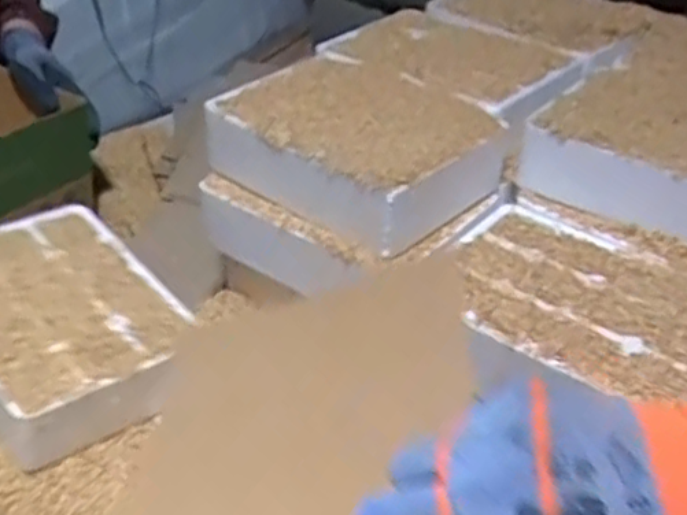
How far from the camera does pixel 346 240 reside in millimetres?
760

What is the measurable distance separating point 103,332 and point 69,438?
0.094m

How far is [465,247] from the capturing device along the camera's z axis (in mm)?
773

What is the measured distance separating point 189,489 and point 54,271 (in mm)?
316

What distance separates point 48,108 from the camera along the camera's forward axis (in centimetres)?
105.3

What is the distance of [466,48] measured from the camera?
94.5 centimetres

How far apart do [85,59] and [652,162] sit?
1379 mm

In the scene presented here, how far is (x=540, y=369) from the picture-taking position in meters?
0.657

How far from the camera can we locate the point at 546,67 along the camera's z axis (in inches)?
36.75

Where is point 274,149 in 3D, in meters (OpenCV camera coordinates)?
(-0.062, -0.097, 0.781)

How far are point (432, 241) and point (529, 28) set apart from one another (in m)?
0.360

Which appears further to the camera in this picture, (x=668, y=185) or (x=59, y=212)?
(x=59, y=212)

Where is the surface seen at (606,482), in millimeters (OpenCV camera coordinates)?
(81, 69, 270)

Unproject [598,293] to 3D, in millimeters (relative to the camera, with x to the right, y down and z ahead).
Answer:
(213, 30, 730)

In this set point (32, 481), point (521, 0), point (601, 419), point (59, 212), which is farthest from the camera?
point (521, 0)

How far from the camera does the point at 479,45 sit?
95.1 cm

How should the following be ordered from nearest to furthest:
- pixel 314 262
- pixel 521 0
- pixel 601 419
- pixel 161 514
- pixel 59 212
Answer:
pixel 601 419
pixel 161 514
pixel 314 262
pixel 59 212
pixel 521 0

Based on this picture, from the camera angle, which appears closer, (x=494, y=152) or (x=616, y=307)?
(x=616, y=307)

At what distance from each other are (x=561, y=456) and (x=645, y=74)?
0.718 meters

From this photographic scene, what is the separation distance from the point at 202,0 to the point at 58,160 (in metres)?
0.963

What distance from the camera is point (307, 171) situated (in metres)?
0.759

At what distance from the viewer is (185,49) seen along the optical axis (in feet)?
6.406

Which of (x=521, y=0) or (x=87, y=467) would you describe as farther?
(x=521, y=0)
